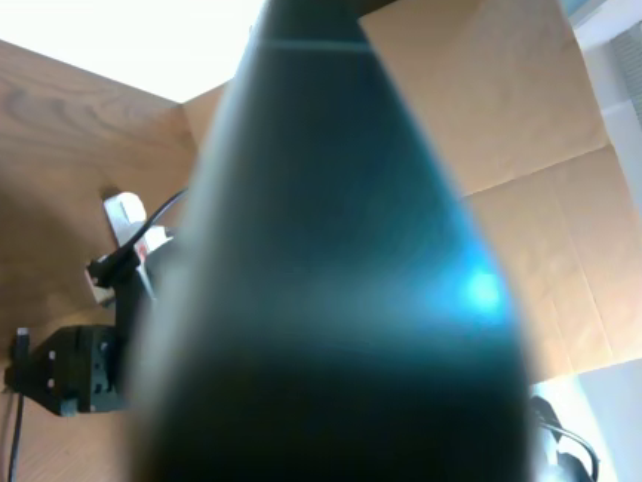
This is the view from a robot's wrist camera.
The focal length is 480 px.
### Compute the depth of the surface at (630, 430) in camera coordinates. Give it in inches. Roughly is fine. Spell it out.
one hundred thirty-one inches

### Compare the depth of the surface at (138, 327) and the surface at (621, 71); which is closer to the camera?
the surface at (138, 327)

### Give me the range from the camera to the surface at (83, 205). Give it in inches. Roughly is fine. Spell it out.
twenty-three inches

